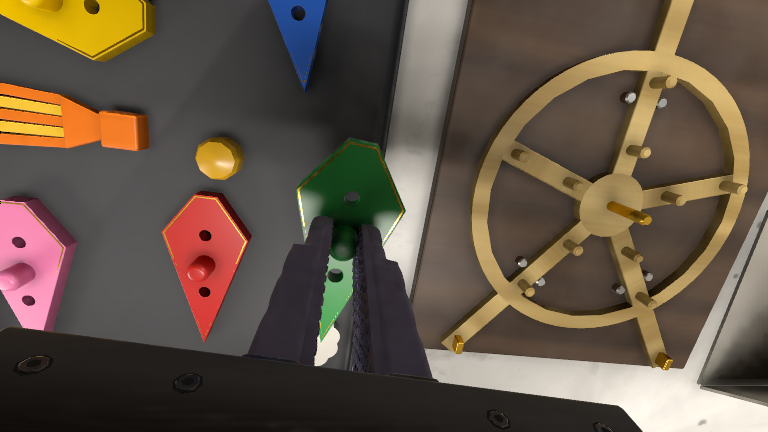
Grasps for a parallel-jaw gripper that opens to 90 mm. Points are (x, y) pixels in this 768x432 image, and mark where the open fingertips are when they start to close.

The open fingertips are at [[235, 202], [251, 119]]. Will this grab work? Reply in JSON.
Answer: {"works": false, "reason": "slips"}

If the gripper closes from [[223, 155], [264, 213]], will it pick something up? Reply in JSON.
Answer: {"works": false, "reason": "finger_hits_object"}

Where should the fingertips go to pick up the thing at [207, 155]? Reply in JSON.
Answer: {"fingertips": [[204, 123], [242, 187]]}

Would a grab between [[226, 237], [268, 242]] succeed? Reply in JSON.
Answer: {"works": false, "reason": "misses"}

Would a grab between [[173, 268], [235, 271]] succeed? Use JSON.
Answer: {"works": true}

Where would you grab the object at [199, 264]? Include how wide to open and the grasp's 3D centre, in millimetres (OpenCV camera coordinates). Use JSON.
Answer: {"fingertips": [[182, 249], [224, 279]], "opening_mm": 38, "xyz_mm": [-137, 37, 277]}

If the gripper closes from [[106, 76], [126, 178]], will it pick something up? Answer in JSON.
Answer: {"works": true}

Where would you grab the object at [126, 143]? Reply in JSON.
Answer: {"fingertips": [[94, 127], [164, 132]]}

